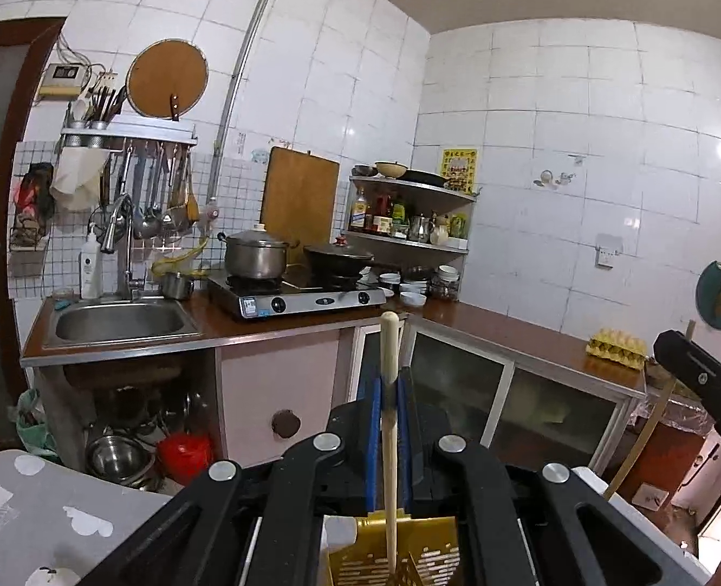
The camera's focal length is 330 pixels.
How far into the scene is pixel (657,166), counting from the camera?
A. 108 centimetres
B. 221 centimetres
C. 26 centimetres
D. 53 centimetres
A
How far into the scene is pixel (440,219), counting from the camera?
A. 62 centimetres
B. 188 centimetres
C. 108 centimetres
B
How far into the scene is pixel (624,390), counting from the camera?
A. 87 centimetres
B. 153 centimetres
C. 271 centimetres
A
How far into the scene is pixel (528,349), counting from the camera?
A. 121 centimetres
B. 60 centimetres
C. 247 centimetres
A
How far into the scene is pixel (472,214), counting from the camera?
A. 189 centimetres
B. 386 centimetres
A
